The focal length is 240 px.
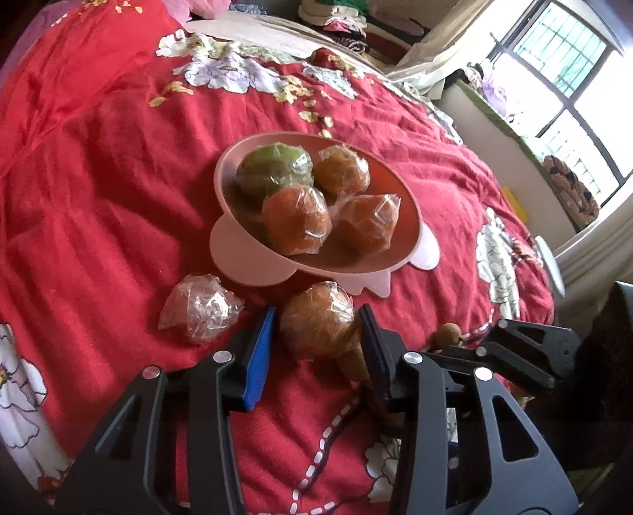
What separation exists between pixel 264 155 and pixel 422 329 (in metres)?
0.163

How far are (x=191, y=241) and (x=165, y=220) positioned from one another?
2.1 cm

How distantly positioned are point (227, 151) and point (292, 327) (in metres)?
0.120

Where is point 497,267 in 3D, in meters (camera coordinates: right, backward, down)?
(0.216, -0.232, 0.017)

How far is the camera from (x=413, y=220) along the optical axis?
18.4 cm

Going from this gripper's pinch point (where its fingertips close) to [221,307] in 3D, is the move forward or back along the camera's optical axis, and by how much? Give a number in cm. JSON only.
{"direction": "back", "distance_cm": 3.0}

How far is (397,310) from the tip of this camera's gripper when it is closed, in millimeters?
63

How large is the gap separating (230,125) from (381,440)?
257 millimetres

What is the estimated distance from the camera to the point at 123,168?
11.6 centimetres

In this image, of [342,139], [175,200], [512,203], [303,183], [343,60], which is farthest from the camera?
[512,203]

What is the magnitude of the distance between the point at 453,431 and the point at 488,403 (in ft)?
0.384

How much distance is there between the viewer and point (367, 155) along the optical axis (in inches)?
8.22

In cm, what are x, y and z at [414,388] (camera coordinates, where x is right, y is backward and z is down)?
(3.2, -6.6, 4.4)

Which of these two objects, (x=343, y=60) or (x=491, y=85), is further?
(x=491, y=85)

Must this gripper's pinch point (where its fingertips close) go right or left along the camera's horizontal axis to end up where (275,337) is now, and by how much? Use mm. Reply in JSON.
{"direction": "left", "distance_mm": 21}

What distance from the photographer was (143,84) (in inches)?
6.57

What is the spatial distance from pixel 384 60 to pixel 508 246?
1686 mm

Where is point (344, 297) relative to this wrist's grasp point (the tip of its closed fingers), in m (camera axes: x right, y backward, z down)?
(0.013, 0.016, -0.014)

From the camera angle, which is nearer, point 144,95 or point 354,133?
point 144,95

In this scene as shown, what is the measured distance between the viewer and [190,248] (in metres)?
0.118

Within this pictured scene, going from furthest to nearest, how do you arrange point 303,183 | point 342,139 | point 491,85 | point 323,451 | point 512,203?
1. point 491,85
2. point 512,203
3. point 342,139
4. point 303,183
5. point 323,451

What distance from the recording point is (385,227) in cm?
14.9

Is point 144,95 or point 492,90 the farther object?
point 492,90

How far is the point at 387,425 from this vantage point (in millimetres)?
116

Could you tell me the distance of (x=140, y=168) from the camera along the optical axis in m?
0.121

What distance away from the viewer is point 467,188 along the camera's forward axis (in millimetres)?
346

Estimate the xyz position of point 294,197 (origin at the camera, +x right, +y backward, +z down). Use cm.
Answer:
(-1.2, -12.4, -2.9)
